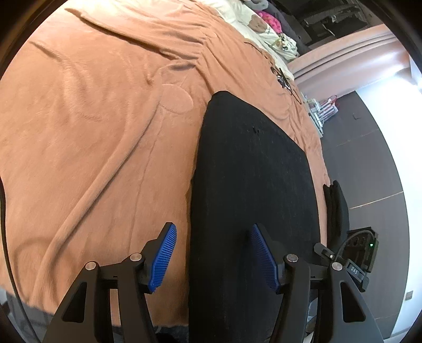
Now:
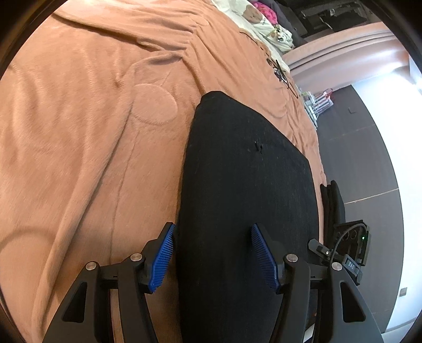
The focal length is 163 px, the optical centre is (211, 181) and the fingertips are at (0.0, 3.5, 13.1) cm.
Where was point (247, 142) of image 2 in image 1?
[250, 135]
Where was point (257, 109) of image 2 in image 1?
[259, 108]
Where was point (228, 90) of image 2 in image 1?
[234, 93]
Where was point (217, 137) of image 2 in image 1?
[224, 124]
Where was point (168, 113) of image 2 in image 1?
[187, 106]
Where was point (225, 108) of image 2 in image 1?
[230, 103]
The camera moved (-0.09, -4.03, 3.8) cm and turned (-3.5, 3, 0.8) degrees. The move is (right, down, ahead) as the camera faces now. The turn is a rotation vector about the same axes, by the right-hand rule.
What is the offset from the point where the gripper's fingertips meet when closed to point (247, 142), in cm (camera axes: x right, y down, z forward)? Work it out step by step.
Match in image 1: (250, 135)
Lens distortion: too large to triangulate
Depth ≈ 16.6 cm
Right of the camera ≈ 3.8 cm
Down from the camera ≈ -4.2 cm
Offset = (right, down, depth) − fingertips = (3.8, -4.2, 16.6) − (0.0, 3.5, 13.1) = (3.8, -7.7, 3.5) cm
Is that point where the fingertips would close? no
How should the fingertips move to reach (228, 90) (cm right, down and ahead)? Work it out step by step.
Match in image 1: (234, 93)
Lens distortion: too large to triangulate
Depth ≈ 23.2 cm
Right of the camera ≈ 2.8 cm
Down from the camera ≈ -14.9 cm
Offset = (right, down, depth) − fingertips = (2.8, -14.9, 23.2) − (0.0, 3.5, 13.1) = (2.8, -18.4, 10.1) cm
Is that point where the fingertips would close? no
